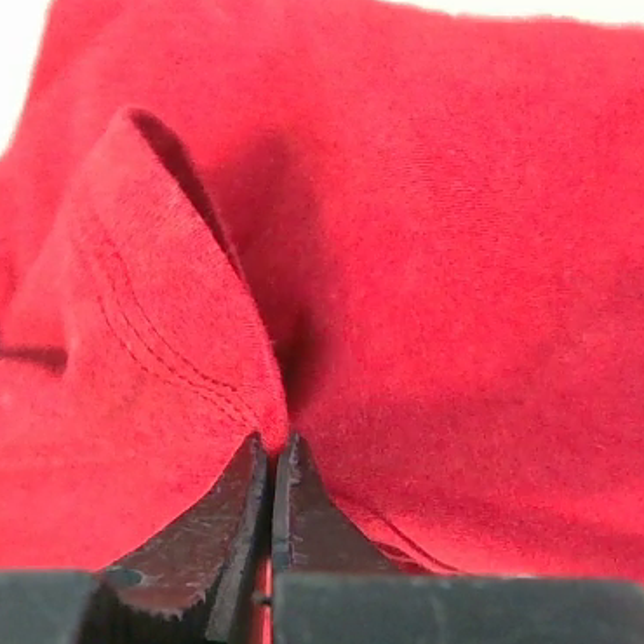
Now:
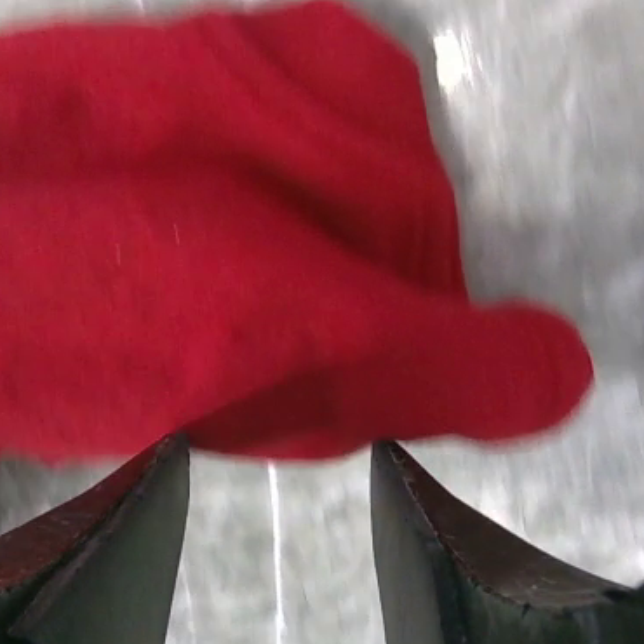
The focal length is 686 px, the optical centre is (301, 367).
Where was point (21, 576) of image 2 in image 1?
on the gripper
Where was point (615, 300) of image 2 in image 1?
out of view
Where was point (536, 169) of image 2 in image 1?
out of view
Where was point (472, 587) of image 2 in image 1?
on the gripper
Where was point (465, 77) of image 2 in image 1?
out of view
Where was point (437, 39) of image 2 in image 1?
out of view
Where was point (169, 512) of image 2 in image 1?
on the gripper
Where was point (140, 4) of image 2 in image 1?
out of view
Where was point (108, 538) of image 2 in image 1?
on the gripper
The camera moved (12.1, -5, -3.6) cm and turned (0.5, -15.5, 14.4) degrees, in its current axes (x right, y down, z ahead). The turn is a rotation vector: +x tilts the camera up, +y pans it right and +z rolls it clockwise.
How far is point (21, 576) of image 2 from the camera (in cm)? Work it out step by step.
In image 1: it moves with the camera, so can't triangulate
Estimated depth ≈ 7.3 cm
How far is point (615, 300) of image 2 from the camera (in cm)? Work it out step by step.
In image 1: out of view, so can't triangulate
Estimated depth ≈ 15.0 cm
